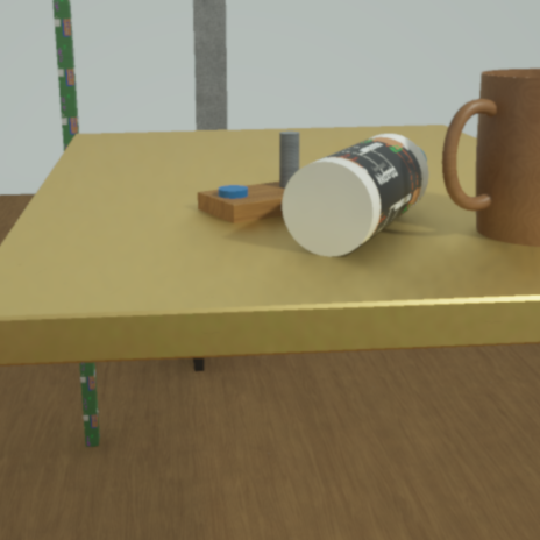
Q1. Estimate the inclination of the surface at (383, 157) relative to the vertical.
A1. around 55 deg

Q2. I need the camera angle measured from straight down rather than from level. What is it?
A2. around 73 deg

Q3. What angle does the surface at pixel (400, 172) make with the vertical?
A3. around 27 deg

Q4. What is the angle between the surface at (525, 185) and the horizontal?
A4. around 87 deg

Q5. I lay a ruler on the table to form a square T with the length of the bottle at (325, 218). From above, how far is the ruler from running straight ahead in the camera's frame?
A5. around 65 deg

